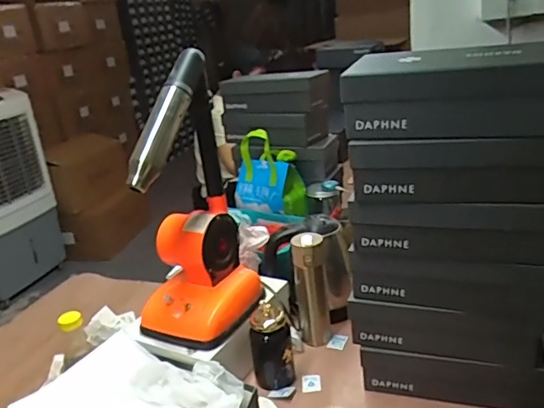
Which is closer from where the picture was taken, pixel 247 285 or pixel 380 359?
pixel 380 359

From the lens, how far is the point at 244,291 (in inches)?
40.85

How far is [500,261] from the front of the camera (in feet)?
2.499

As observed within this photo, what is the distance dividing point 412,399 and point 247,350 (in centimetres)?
30.8

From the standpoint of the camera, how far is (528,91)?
25.93 inches

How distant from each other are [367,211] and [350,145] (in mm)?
108

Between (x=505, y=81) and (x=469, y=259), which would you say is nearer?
(x=505, y=81)

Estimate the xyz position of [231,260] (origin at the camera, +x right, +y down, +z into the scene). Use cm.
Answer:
(-8.1, 11.4, 104.0)

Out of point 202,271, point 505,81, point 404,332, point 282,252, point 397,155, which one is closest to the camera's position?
point 505,81

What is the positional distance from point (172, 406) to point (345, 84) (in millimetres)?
596

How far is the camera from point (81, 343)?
978mm

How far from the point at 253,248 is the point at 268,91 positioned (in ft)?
1.940

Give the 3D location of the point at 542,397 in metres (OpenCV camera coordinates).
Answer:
(0.449, 0.321, 0.858)

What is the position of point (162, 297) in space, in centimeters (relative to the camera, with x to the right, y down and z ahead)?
(-21.0, 18.0, 99.7)

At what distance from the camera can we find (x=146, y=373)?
0.918m

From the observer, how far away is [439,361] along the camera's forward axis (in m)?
0.875

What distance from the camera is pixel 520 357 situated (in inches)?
32.91

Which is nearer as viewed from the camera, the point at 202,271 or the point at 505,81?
the point at 505,81

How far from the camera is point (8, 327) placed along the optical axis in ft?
4.145

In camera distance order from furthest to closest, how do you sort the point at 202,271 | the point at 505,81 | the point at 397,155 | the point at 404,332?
the point at 202,271 → the point at 404,332 → the point at 397,155 → the point at 505,81

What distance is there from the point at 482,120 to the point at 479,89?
1.87 inches

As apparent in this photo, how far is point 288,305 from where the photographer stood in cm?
115.0

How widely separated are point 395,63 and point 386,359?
1.655ft
